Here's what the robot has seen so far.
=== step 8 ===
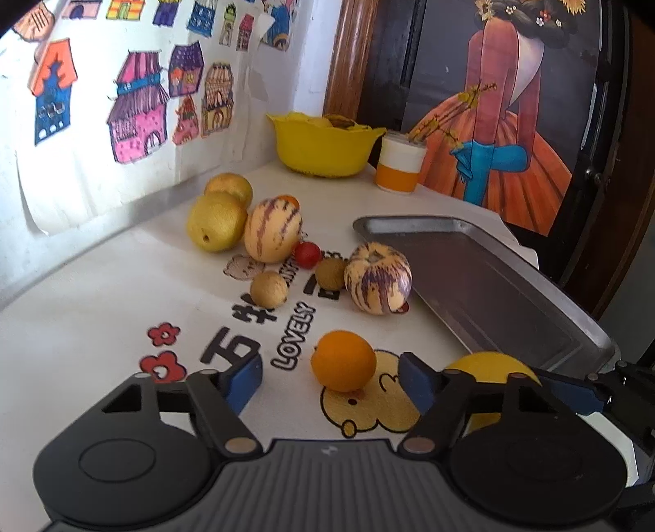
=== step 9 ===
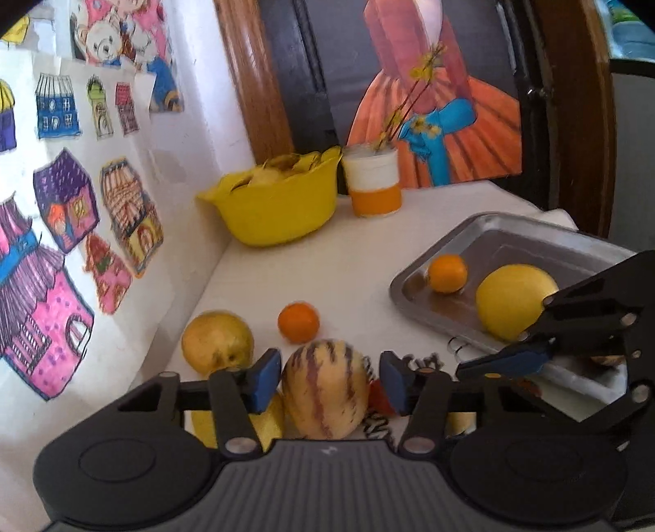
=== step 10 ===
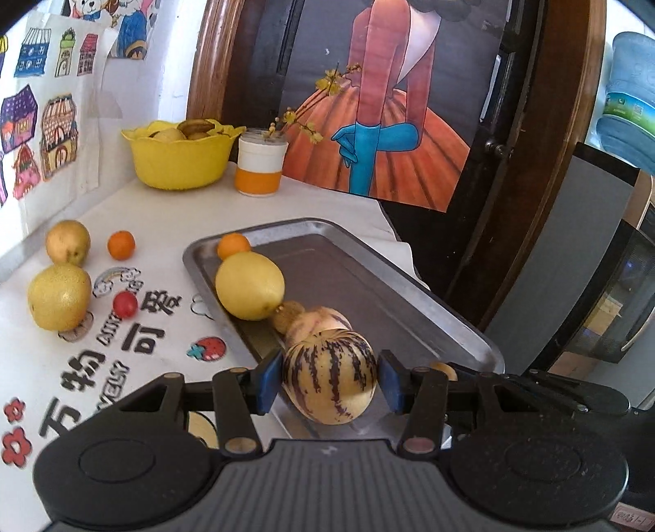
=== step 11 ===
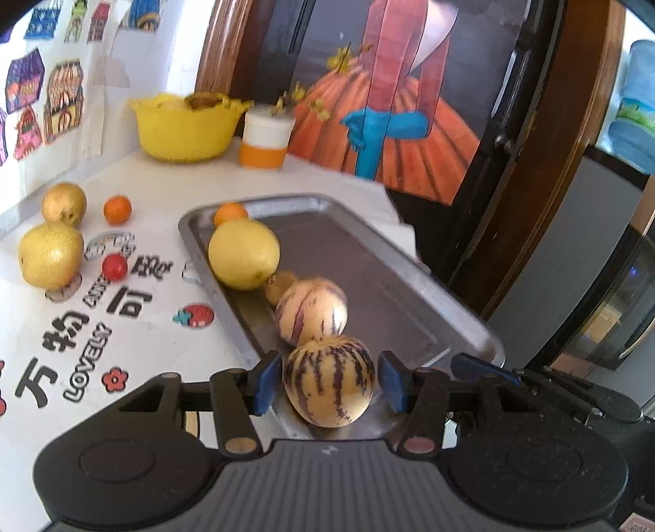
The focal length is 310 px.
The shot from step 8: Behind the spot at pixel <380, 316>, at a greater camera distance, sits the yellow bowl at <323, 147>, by 224 mm.
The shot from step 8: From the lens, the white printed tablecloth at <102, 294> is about 175 mm away.
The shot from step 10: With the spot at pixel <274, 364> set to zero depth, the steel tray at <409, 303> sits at 181 mm.
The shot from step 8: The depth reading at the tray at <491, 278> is 304 mm.
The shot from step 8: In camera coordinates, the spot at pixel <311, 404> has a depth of 154 mm.
